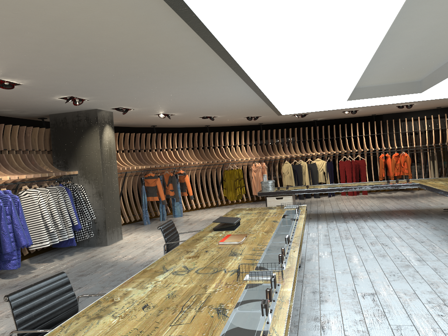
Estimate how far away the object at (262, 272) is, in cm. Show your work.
Endpoints: (236, 272), (282, 270)
True size ≈ 30.5 cm
Size in the image = sqrt((282 - 236)^2 + (272 - 270)^2) = 46 px
Focal length ≈ 390 px
Depth = focal length * true size / size in the image = 390 * 30.5 / 46 = 258.6 cm
